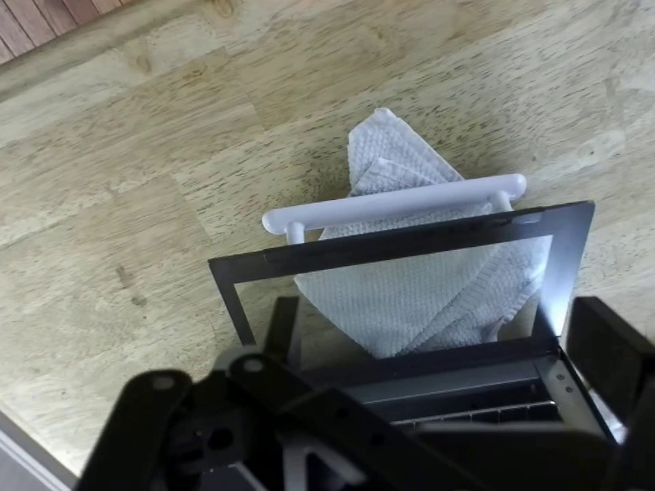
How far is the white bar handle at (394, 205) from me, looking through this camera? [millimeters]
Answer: about 373 millimeters
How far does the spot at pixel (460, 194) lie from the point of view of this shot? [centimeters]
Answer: about 37.0 centimeters
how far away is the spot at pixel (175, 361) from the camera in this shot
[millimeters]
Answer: about 480 millimeters
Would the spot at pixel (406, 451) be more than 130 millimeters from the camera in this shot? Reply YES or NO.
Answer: NO
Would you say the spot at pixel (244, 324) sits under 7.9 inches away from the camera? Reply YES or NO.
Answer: NO
